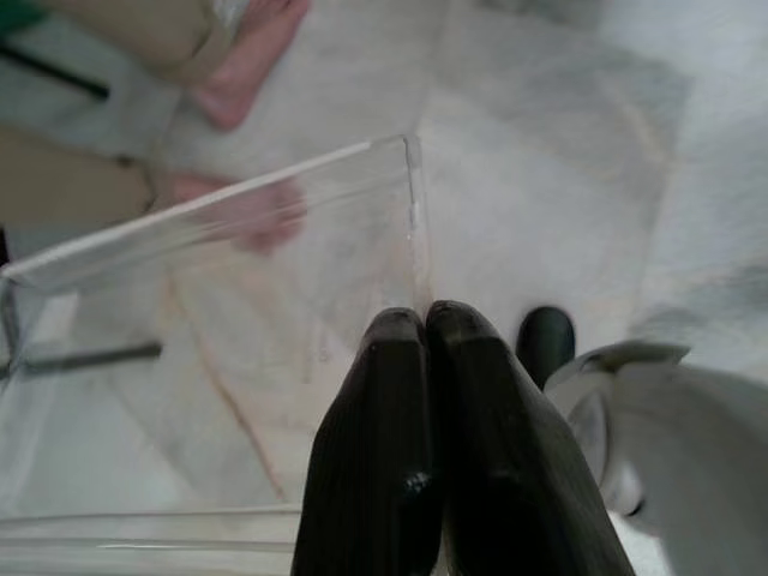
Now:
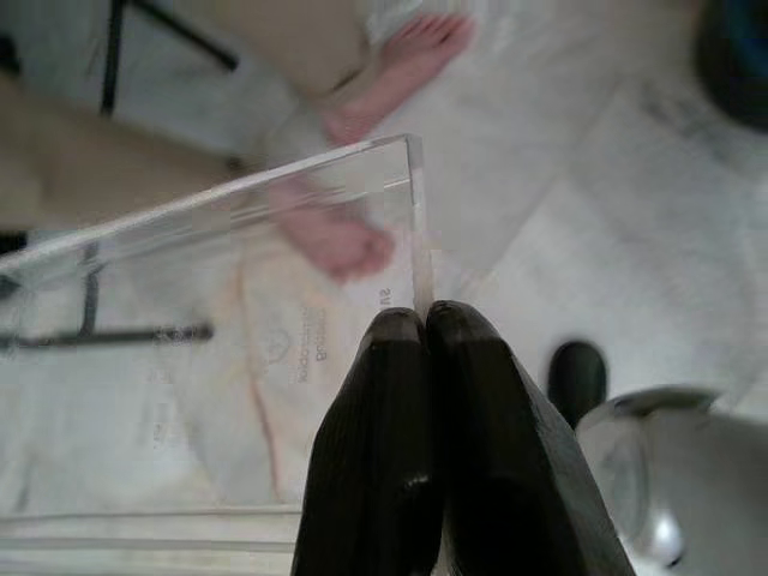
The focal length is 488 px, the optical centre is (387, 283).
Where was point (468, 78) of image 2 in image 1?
[319, 31]
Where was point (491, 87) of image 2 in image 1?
[341, 32]
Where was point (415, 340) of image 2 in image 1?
on the gripper
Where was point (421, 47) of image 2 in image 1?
[267, 13]
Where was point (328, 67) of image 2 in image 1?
[165, 21]
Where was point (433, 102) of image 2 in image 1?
[294, 60]
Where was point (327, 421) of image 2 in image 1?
on the gripper
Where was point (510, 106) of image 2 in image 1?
[362, 43]
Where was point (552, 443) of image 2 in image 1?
on the gripper
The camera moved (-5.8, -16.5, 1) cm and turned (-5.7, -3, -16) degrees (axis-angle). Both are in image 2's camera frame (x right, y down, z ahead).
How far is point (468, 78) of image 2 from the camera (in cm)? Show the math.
Match in image 1: (319, 31)
Lens distortion: small
Corrected for the turn = (319, 31) rotated by (5.7, 3, 16) degrees = (424, -39)
Parallax in y = -39 − 78 = -117 px
Pixels from centre = -39 − 283 = -322 px
Depth = (focal length × move down − pixels from centre × move ahead) / parallax = (488 × (-16.5) − (-322) × 1) / (-117) = (-8052 − (-322)) / (-117) = -7730 / (-117) = 66.1 cm
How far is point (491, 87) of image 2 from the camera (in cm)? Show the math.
Match in image 1: (341, 32)
Lens distortion: small
Corrected for the turn = (341, 32) rotated by (5.7, 3, 16) degrees = (447, -32)
Parallax in y = -32 − 87 = -119 px
Pixels from centre = -32 − 283 = -315 px
Depth = (focal length × move down − pixels from centre × move ahead) / parallax = (488 × (-16.5) − (-315) × 1) / (-119) = (-8052 − (-315)) / (-119) = -7737 / (-119) = 65.0 cm
